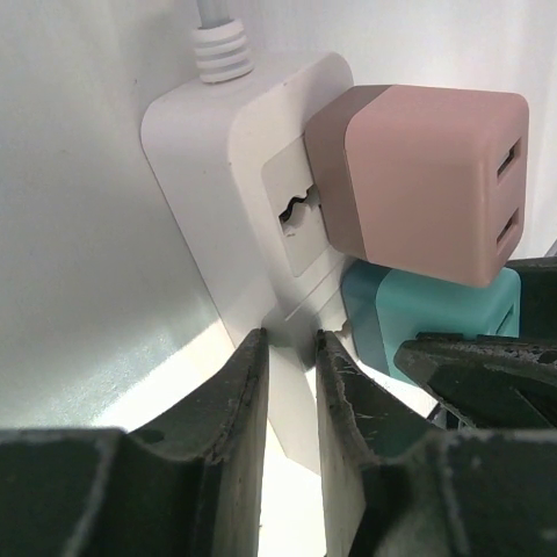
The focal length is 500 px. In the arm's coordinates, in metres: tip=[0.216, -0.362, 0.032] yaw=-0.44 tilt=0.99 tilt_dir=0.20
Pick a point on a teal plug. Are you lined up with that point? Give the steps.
Teal plug: at (402, 304)
Spot straight below the gripper: (235, 318)
Offset right in the picture ≈ 0.013 m
Offset up in the picture ≈ 0.015 m
Picture right, in the arm's axes = (cos(yaw), sin(yaw)) = (cos(-0.44), sin(-0.44)) = (0.905, -0.426)
Picture up, in the arm's axes = (-sin(yaw), cos(yaw)) = (0.426, 0.905)
Move = offset right × picture right + offset up × picture up = 0.013 × (0.905, -0.426) + 0.015 × (0.426, 0.905) = (0.018, 0.008) m
Target = tip + move = (0.216, -0.362) + (0.018, 0.008) = (0.234, -0.354) m
Length of the move = √(0.018² + 0.008²) = 0.01970 m
Lined up (within 0.02 m)? 0.01970 < 0.02, so yes
